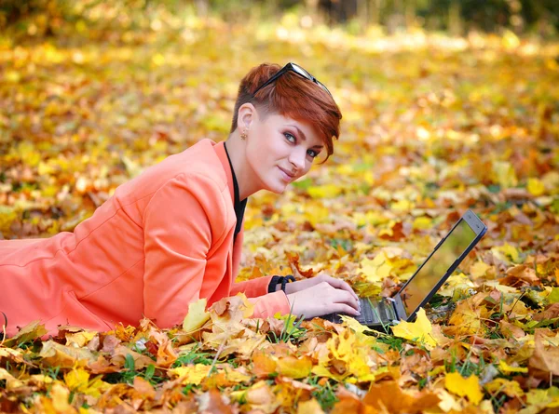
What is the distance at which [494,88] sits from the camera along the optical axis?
720 centimetres

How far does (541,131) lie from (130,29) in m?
5.93

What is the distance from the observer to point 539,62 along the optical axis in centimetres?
809

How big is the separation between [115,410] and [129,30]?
26.3ft

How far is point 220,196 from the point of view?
6.73 ft

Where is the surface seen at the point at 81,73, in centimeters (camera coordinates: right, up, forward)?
(-236, 160, 711)

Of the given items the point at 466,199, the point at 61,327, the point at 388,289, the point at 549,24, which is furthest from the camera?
the point at 549,24

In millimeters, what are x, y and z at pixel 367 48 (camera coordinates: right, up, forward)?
(1384, 2489, 9383)

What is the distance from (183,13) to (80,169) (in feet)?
20.2

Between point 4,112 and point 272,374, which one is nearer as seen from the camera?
point 272,374

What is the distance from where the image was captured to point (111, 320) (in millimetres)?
2248

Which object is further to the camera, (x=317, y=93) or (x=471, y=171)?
(x=471, y=171)

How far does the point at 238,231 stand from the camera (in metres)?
2.49

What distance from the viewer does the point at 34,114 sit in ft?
19.2

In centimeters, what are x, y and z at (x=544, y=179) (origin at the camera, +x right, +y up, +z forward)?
(200, 21, 450)

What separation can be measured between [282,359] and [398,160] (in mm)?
3818

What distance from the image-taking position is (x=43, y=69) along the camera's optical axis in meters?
7.04

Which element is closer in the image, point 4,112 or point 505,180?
point 505,180

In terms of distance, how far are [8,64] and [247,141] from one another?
578cm

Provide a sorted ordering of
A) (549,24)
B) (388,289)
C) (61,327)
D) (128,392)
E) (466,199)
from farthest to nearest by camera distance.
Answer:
(549,24), (466,199), (388,289), (61,327), (128,392)

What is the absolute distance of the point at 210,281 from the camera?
2.27m

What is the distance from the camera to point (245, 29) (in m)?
10.1

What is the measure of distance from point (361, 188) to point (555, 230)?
1.55 meters
